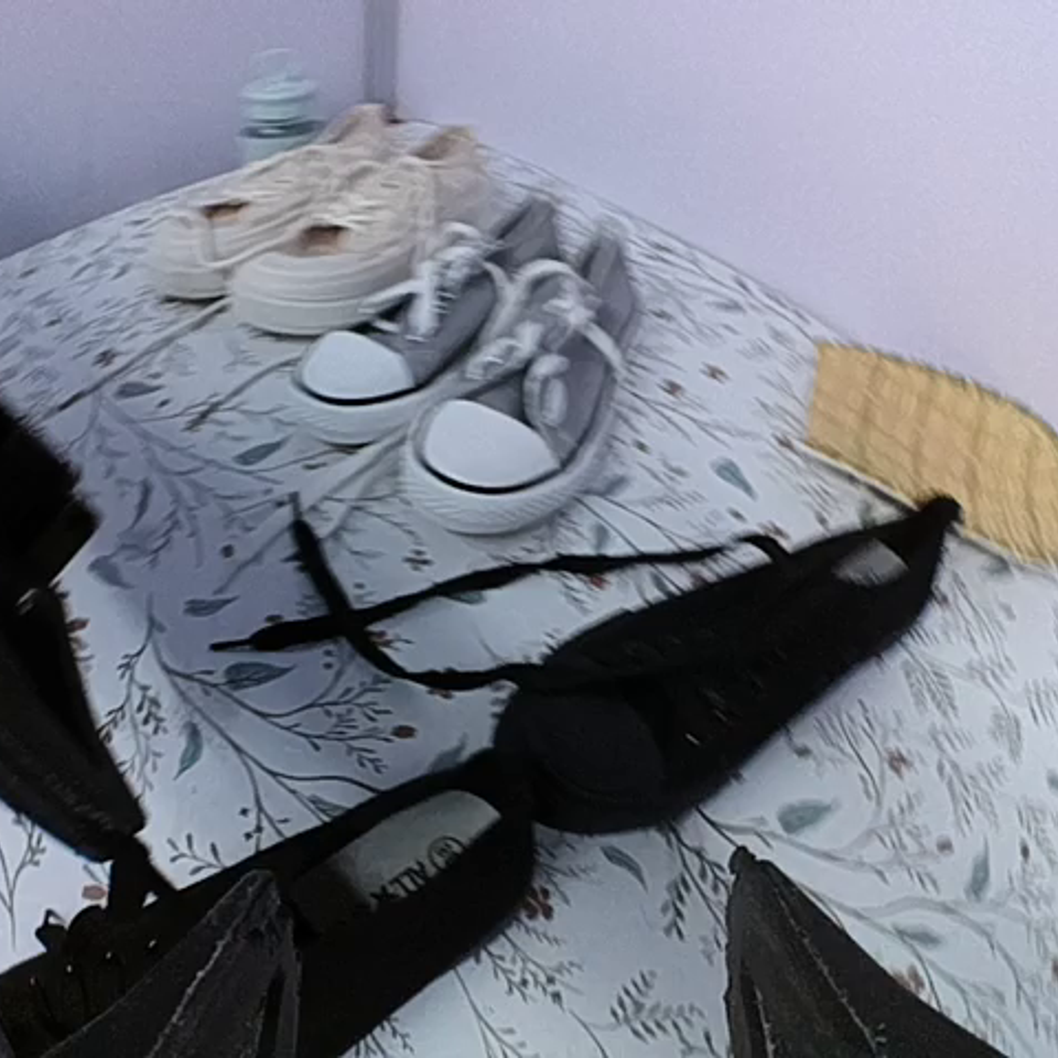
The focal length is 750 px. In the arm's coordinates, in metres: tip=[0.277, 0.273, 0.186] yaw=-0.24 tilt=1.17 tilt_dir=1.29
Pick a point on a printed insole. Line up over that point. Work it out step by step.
Printed insole: pixel (386, 865)
Spot straight below the gripper: (463, 1012)
Error right in the image ~ -0.026 m
Error up in the image ~ 0.043 m
Image right, in the arm's axes = (cos(yaw), sin(yaw)) = (cos(-0.24), sin(-0.24)) = (0.971, -0.238)
Image up, in the arm's axes = (-sin(yaw), cos(yaw)) = (0.238, 0.971)
Move = error right * image right + error up * image up = -0.026 * (0.971, -0.238) + 0.043 * (0.238, 0.971) = (-0.015, 0.048) m
Goal = tip + move = (0.277, 0.273) + (-0.015, 0.048) = (0.262, 0.321) m
Length of the move = sqrt((-0.015)**2 + 0.048**2) = 0.050 m
Lined up before moving (within 0.02 m)? 0.050 >= 0.02, so no
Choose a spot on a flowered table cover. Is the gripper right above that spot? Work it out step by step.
Flowered table cover: pixel (984, 803)
Spot straight below the gripper: (463, 1012)
Error right in the image ~ 0.248 m
Error up in the image ~ 0.070 m
Image right, in the arm's axes = (cos(yaw), sin(yaw)) = (cos(-0.24), sin(-0.24)) = (0.971, -0.238)
Image up, in the arm's axes = (-sin(yaw), cos(yaw)) = (0.238, 0.971)
Move = error right * image right + error up * image up = 0.248 * (0.971, -0.238) + 0.070 * (0.238, 0.971) = (0.257, 0.009) m
Goal = tip + move = (0.277, 0.273) + (0.257, 0.009) = (0.534, 0.282) m
Length of the move = sqrt(0.257**2 + 0.009**2) = 0.257 m
Lined up (within 0.02 m)? 0.257 >= 0.02, so no
